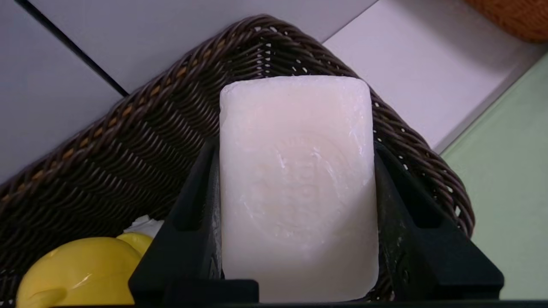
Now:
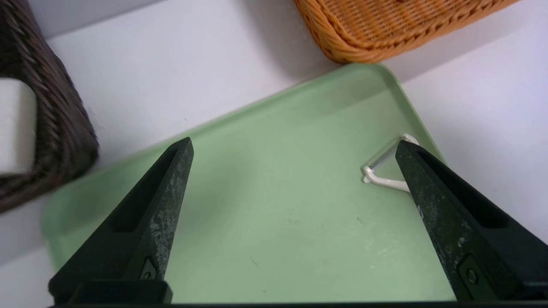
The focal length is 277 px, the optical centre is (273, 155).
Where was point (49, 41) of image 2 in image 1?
hidden
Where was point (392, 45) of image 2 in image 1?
out of view
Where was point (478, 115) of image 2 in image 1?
out of view
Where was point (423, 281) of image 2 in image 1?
out of view
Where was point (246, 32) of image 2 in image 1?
[429, 40]
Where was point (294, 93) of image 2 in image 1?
[513, 84]
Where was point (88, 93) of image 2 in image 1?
hidden
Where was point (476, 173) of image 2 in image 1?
out of view
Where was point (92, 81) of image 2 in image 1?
hidden
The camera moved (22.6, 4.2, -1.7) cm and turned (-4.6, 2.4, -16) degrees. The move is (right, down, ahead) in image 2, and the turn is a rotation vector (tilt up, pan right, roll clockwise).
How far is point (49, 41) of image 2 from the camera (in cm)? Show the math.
Same point in image 1: hidden, so can't triangulate
Estimated depth ≈ 30.3 cm
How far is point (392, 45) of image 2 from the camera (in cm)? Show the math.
Same point in image 1: out of view, so can't triangulate
Estimated depth ≈ 23.2 cm
